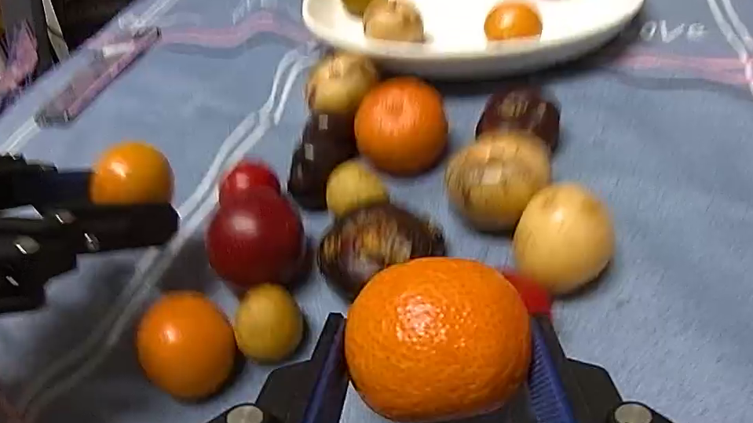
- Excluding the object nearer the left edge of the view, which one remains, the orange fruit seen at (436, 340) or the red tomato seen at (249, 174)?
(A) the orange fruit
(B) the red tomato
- A
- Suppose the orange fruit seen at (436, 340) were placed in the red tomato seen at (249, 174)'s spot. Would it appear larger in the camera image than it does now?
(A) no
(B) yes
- A
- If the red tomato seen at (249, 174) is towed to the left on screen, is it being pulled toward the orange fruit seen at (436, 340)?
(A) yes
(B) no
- B
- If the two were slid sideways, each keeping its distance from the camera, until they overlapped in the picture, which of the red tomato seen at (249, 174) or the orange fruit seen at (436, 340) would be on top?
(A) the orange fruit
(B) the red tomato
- A
